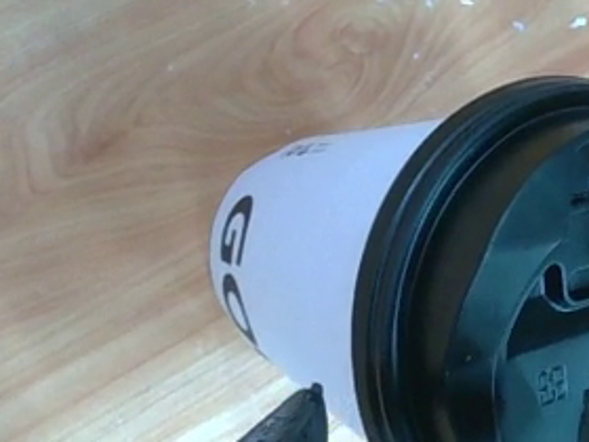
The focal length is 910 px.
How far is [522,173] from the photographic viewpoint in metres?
0.14

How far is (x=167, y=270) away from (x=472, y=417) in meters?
0.13

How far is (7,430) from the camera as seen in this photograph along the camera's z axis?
236 mm

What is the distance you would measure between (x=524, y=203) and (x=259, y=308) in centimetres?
8.5

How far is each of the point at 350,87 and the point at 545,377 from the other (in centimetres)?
14.2

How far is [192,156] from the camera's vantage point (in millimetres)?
250

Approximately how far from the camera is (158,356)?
0.25 m

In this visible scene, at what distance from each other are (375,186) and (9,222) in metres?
0.10

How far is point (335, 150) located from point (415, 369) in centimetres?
7.6

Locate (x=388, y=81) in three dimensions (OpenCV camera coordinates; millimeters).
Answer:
(28, -41, 273)

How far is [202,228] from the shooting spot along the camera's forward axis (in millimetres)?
253

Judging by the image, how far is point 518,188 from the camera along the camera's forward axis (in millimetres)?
138

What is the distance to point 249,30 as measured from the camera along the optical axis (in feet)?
0.83

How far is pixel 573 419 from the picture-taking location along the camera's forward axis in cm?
14.6

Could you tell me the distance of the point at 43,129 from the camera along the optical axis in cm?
23.4

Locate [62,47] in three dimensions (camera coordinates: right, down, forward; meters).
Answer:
(-0.054, -0.041, 0.234)

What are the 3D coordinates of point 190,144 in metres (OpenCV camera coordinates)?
(-0.026, -0.019, 0.249)
